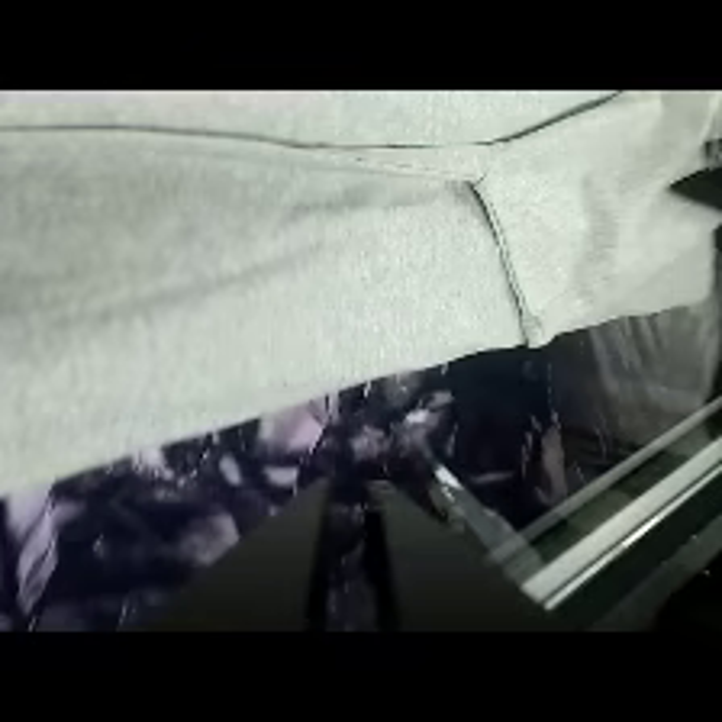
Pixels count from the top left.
Prompt: Distance between the surface at 427,391 and the surface at 436,456 please
I need it in mm.
Response: Estimated: 50 millimeters.

Prompt: How far back from the lens is the surface at 617,320? I need it in mm.
Response: I'd estimate 639 millimeters.

Prompt: Which has the larger depth value, the surface at 610,475 or the surface at 427,391?
Response: The surface at 610,475 is the farther one.

Prompt: Distance from camera to the surface at 314,414: does it exceed 260 millimeters? Return a boolean.
Response: True

Prompt: Where along the depth axis is the surface at 659,362, counting from the camera? I need it in mm.
Response: Depth: 693 millimeters.

